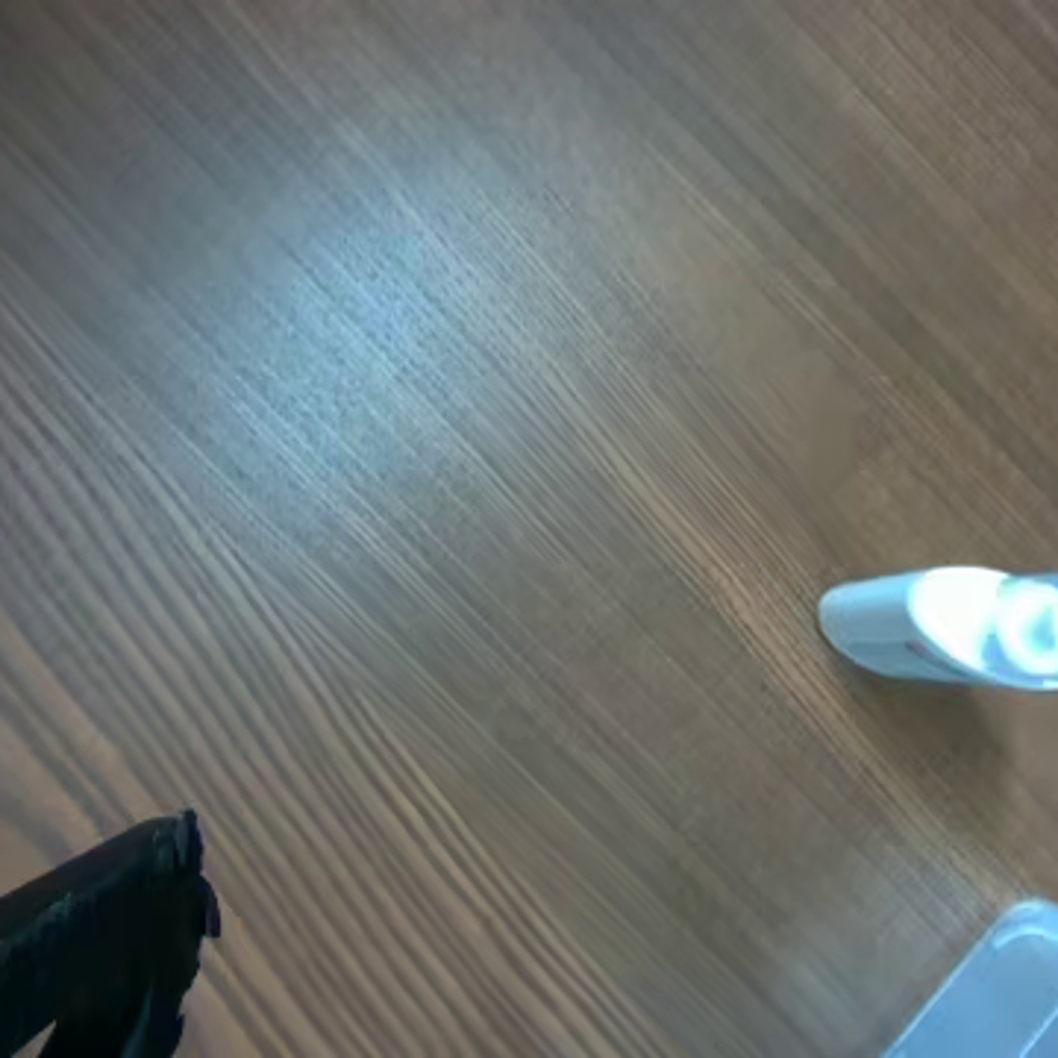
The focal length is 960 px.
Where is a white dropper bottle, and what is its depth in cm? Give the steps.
Location: (950, 621)
Edges: (986, 682), (988, 570)
Span in the image = √((988 − 986)² + (682 − 570)²) = 112 px
Physical span ≈ 3.3 cm
Depth = focal length × physical span ÷ span in the image = 960 × 3.3 ÷ 112 = 28.3 cm
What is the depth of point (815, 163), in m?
0.40
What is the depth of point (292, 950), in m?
0.33
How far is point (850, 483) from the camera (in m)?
0.38
